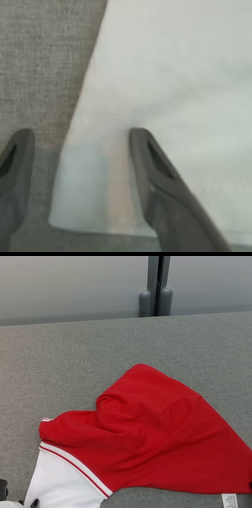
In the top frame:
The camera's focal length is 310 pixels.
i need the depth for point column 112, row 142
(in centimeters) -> It's roughly 10.1 centimeters from the lens.
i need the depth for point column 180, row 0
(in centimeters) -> It's roughly 10.5 centimeters from the lens.
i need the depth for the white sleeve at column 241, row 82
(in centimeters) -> It's roughly 11.0 centimeters from the lens.
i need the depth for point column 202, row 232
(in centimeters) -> It's roughly 6.9 centimeters from the lens.
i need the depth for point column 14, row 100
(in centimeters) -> It's roughly 9.1 centimeters from the lens.
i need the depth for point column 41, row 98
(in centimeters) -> It's roughly 9.4 centimeters from the lens.
